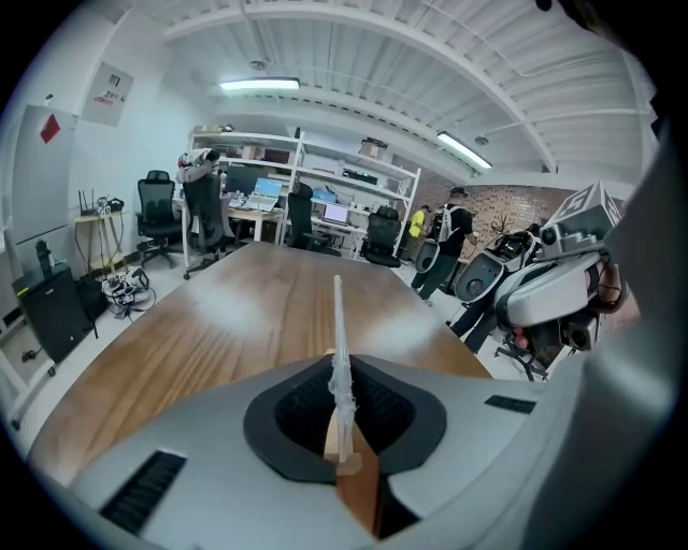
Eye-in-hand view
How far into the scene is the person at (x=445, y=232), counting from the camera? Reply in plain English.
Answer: Seen from the camera, the person at (x=445, y=232) lies at a depth of 1.69 meters.
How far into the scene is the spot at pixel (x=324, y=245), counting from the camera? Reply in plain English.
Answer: Seen from the camera, the spot at pixel (x=324, y=245) lies at a depth of 2.04 meters.
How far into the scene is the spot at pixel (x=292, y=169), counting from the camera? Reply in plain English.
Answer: Seen from the camera, the spot at pixel (x=292, y=169) lies at a depth of 2.11 meters.
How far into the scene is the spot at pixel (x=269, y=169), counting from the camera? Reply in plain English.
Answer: Seen from the camera, the spot at pixel (x=269, y=169) lies at a depth of 2.19 meters.
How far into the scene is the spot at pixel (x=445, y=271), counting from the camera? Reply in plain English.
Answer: Seen from the camera, the spot at pixel (x=445, y=271) lies at a depth of 1.89 meters.
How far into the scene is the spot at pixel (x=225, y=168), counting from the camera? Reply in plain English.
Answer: Seen from the camera, the spot at pixel (x=225, y=168) lies at a depth of 2.27 meters.
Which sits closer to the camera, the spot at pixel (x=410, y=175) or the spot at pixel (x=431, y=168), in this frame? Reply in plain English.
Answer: Of the spot at pixel (x=410, y=175) and the spot at pixel (x=431, y=168), the one in front from the camera's view is the spot at pixel (x=410, y=175).
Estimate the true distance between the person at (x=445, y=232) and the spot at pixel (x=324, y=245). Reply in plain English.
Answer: A straight line from the person at (x=445, y=232) to the spot at pixel (x=324, y=245) would be 1.49 meters long.
